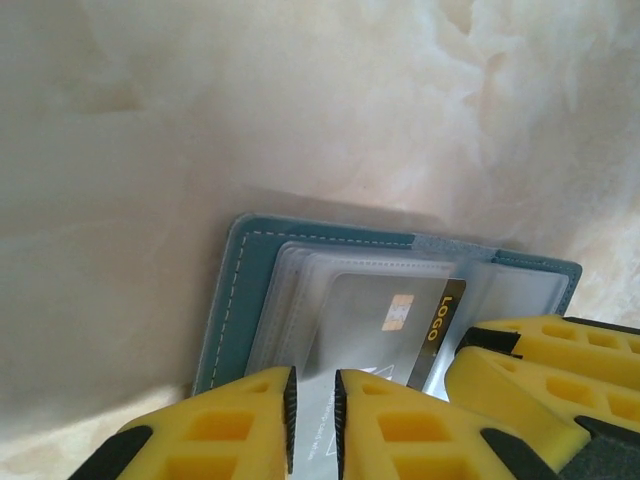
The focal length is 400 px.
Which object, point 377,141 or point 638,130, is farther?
point 638,130

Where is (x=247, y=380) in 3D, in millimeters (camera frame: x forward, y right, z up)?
(81, -14, -28)

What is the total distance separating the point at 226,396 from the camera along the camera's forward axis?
7.4 cm

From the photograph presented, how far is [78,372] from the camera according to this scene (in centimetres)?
8.0

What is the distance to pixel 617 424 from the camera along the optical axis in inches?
3.38

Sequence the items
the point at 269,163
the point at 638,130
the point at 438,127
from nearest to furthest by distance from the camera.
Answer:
the point at 269,163 < the point at 438,127 < the point at 638,130

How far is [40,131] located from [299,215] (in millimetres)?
54

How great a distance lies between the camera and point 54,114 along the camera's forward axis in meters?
0.063

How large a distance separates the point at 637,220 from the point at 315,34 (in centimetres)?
23.3

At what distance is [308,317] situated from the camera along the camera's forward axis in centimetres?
9.3

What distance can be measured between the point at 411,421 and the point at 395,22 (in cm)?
8.6

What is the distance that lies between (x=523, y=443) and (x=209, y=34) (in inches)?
3.39

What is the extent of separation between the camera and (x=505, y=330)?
0.418 ft

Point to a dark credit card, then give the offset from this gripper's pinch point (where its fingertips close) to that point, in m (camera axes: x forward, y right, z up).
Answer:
[385,318], offset (0.014, 0.019, 0.014)

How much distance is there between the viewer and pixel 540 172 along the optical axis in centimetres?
14.8

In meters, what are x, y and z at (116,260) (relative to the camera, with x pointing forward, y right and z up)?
(0.076, -0.038, -0.003)

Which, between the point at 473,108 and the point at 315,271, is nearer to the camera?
the point at 315,271

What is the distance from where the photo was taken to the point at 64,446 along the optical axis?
0.085 meters
